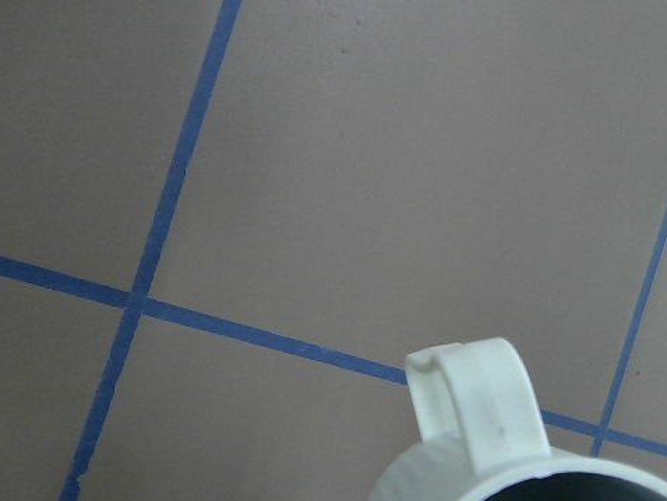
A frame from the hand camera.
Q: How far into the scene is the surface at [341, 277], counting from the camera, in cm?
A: The surface at [341, 277] sits 41.9 cm from the camera.
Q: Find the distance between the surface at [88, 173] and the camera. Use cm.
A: Measured from the camera, the surface at [88, 173] is 34.9 cm away.
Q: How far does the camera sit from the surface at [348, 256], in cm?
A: In this image, the depth of the surface at [348, 256] is roughly 42.0 cm.
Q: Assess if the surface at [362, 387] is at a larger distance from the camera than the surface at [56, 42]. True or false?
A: True.
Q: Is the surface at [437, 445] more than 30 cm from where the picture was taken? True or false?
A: False.
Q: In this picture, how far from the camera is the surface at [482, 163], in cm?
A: Judging by eye, the surface at [482, 163] is 46.0 cm from the camera.
